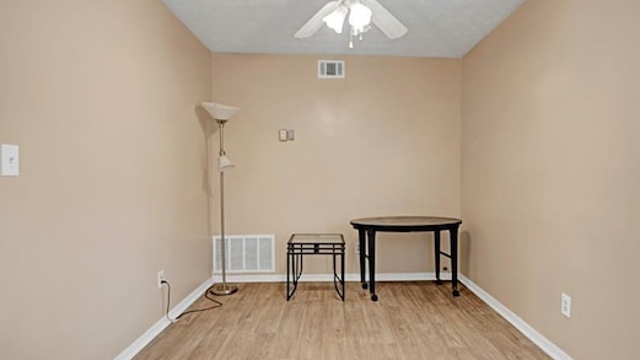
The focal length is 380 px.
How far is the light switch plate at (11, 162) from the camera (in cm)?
143.8
